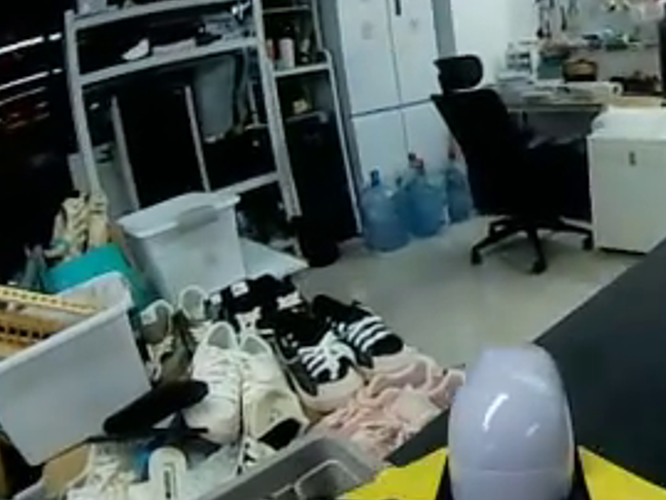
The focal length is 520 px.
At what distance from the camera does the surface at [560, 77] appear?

3.40 metres

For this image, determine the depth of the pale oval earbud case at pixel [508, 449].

0.09 metres

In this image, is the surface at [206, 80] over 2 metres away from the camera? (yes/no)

Yes

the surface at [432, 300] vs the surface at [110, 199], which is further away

The surface at [110, 199]

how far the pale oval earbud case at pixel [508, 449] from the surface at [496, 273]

2.54 metres

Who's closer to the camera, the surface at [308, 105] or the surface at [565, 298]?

The surface at [565, 298]

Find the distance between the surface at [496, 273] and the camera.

2.50 metres

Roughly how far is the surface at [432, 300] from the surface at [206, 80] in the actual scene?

2.11 metres

